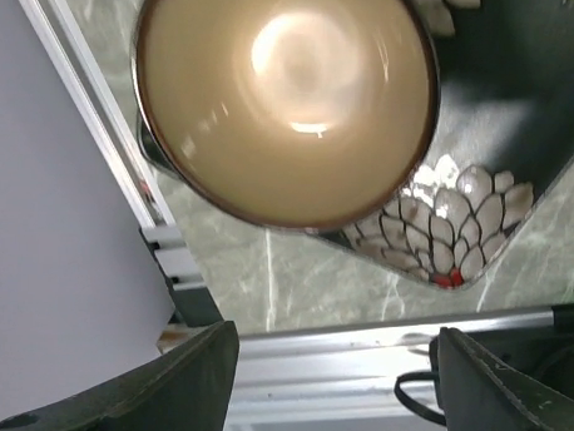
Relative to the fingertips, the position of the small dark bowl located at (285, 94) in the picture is higher.
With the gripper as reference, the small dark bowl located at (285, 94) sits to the left.
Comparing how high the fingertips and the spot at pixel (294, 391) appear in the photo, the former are higher.
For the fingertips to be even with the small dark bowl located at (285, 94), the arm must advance 12 centimeters.
